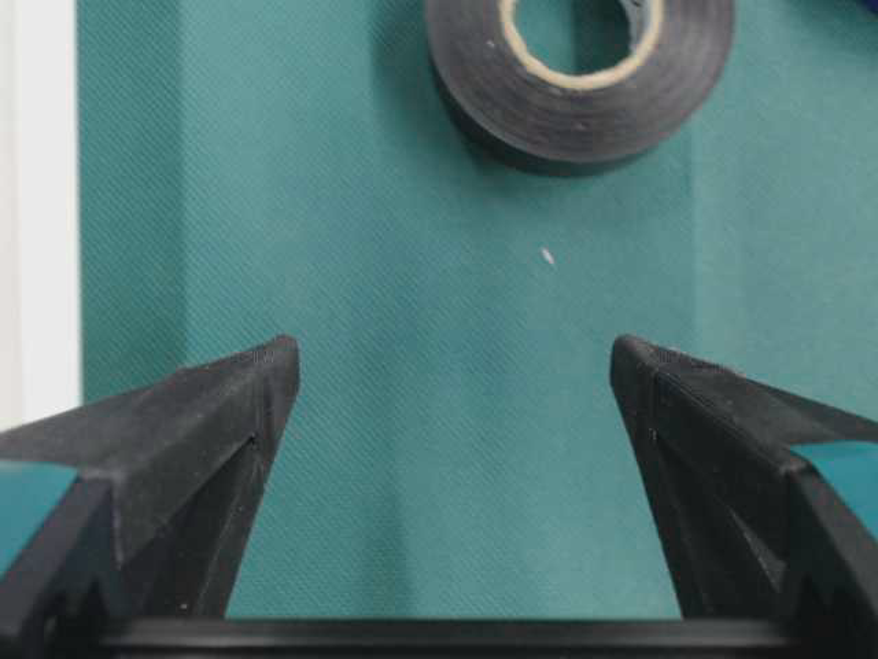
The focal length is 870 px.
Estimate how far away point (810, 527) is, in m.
0.088
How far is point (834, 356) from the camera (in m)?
0.213
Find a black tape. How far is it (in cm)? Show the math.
Location: (541, 122)
Edge pixels: (439, 86), (714, 86)
Size in the image = 714 - 439 = 275 px
Actual size ≈ 6.2 cm
Depth = focal length × actual size / size in the image = 870 × 6.2 / 275 = 19.6 cm
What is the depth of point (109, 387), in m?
0.207
